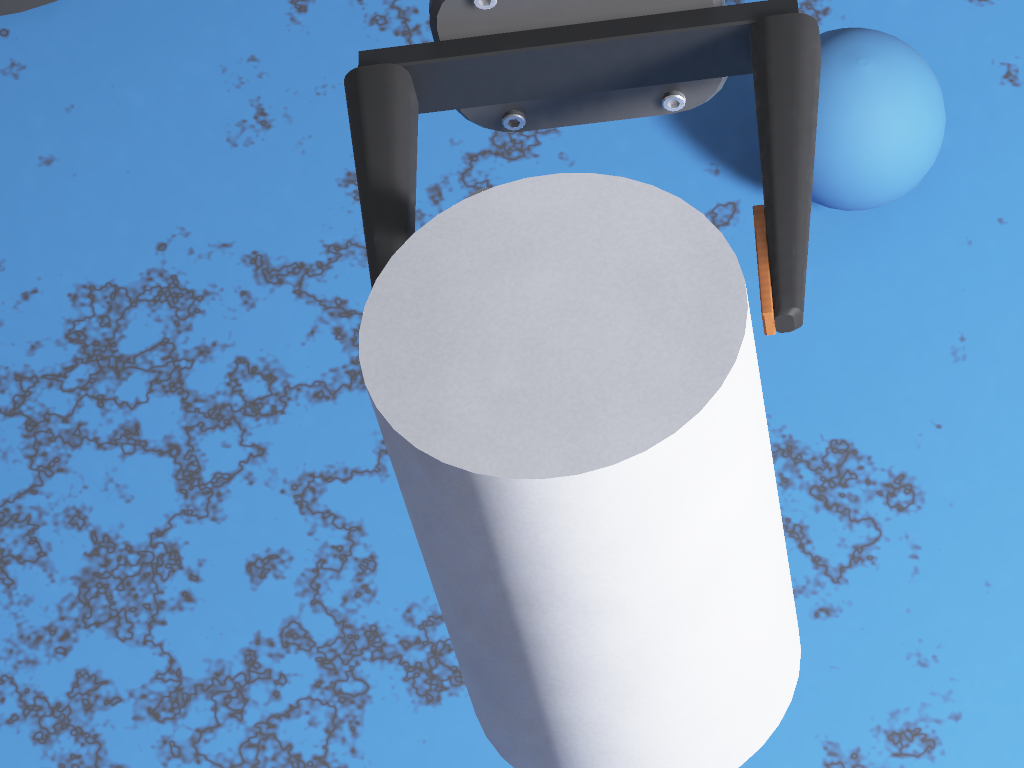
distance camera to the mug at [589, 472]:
17.3 in.
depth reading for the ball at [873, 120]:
32.8 in.
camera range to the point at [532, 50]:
22.2 in.
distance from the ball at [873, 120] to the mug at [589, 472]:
16.4 in.
